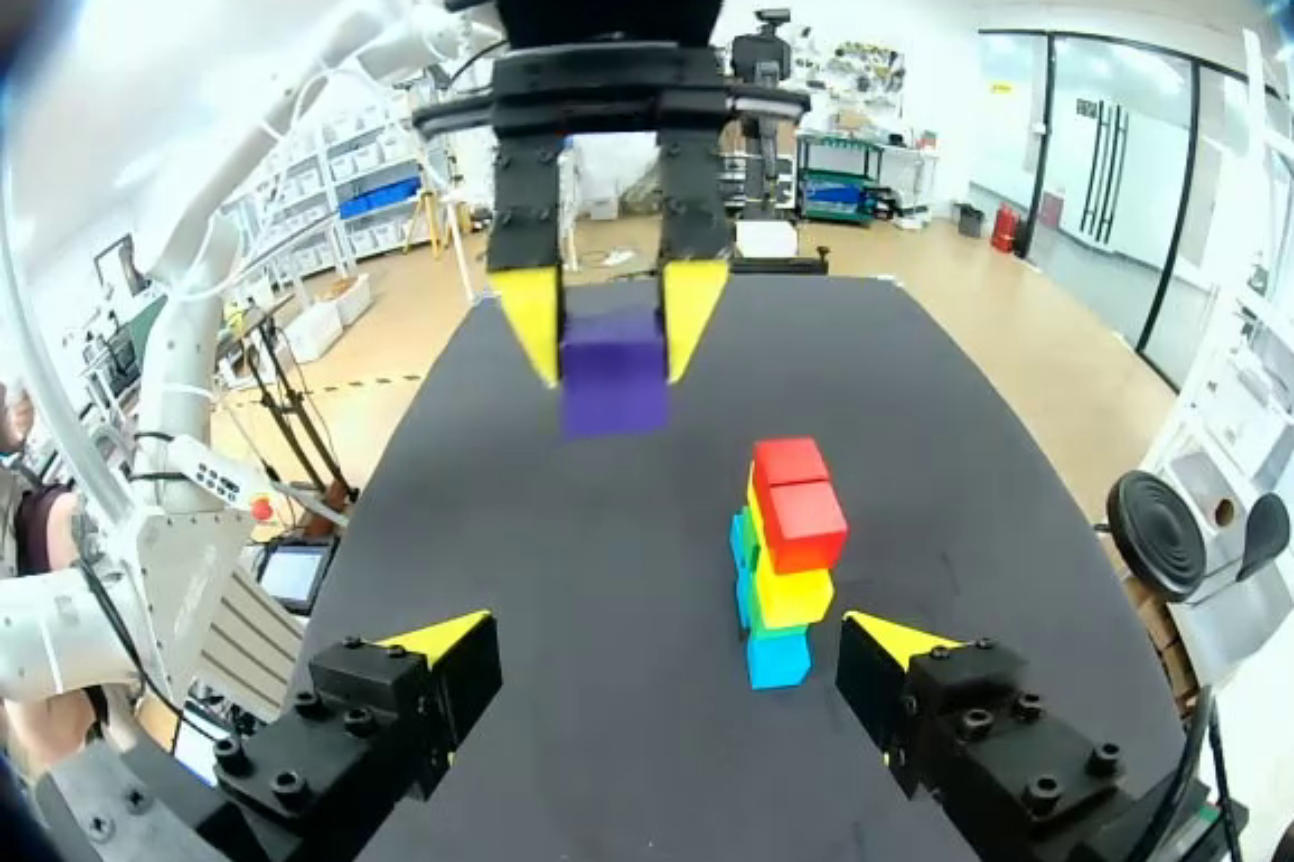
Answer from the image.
Query: Relative to the red cube near (802, 516), does the purple cube near (614, 352) belong to the foreground or the background of the shot?
a. the foreground
b. the background
Result: a. the foreground
Query: Is it correct to say that the purple cube near (614, 352) sits nearer to the camera than the red cube near (802, 516)?
a. no
b. yes
Result: b. yes
